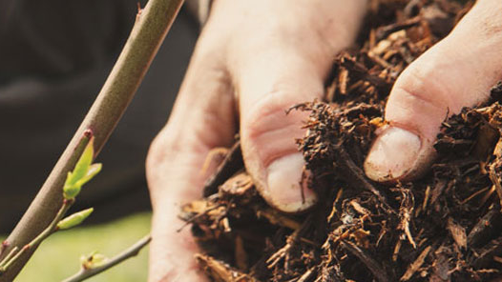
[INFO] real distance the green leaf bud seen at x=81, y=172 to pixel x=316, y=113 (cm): 10.0
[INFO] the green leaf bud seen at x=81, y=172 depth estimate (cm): 27.0
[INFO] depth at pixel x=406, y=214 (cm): 32.1
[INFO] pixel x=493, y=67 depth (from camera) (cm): 34.1
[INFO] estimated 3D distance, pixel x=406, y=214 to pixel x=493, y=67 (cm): 6.0
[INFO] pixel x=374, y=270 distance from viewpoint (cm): 32.2
